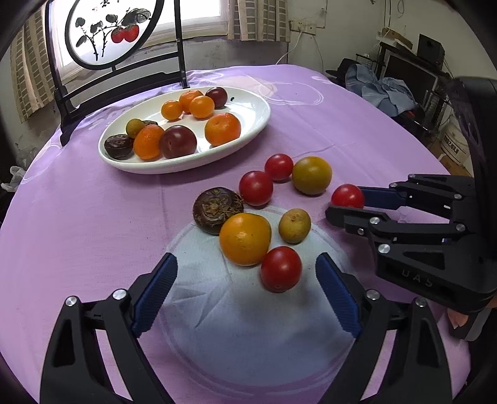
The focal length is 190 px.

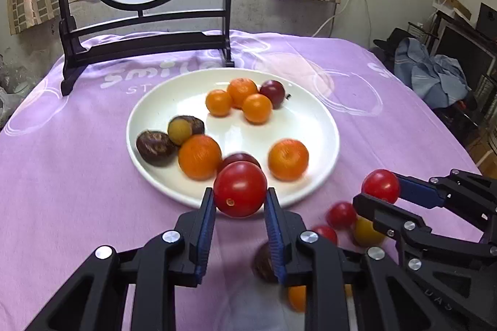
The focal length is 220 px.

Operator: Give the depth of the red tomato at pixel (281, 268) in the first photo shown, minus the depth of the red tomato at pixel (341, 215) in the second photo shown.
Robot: -7.5 centimetres
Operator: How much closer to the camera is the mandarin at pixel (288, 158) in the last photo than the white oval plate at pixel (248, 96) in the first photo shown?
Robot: 7.6 centimetres
